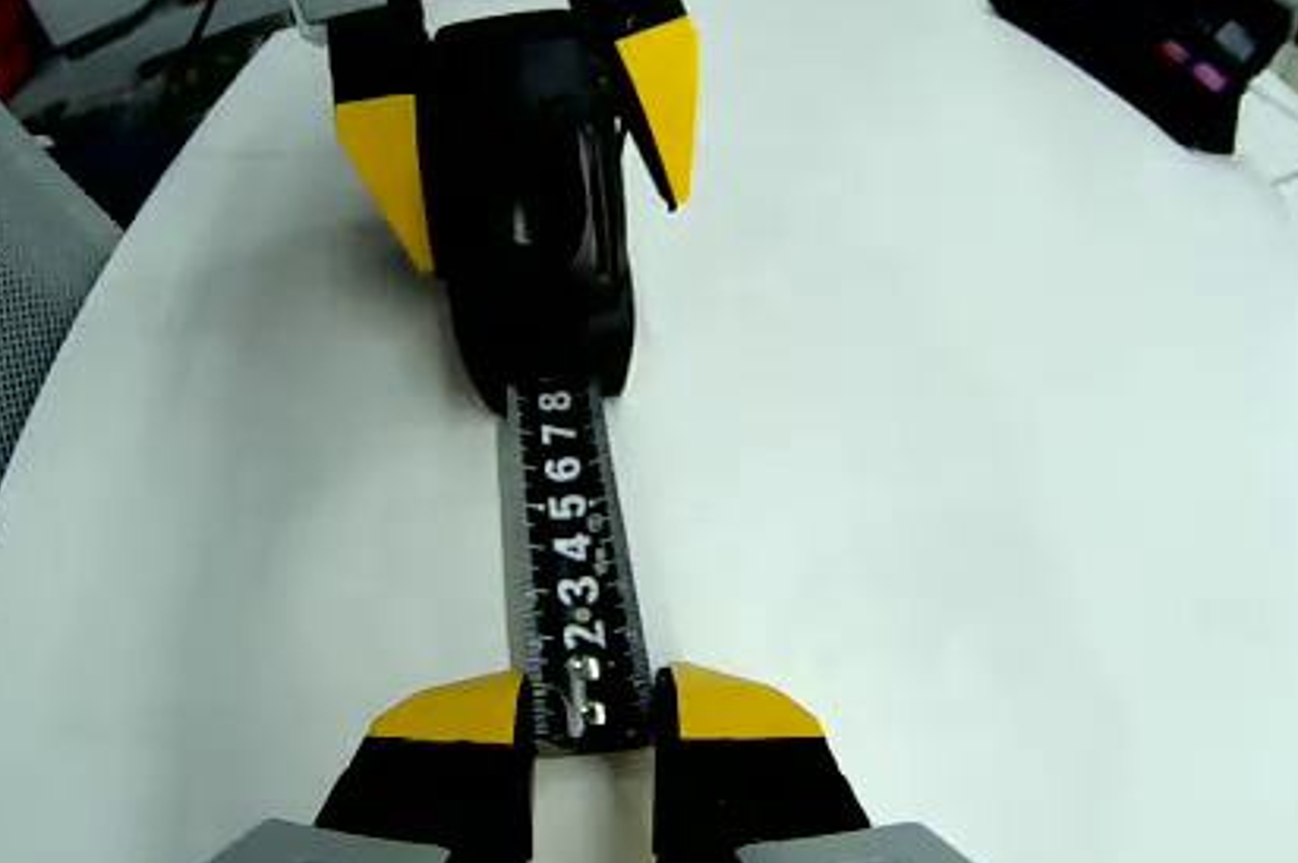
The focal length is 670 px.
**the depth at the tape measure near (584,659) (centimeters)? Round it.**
12 cm

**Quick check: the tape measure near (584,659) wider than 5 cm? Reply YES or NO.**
NO

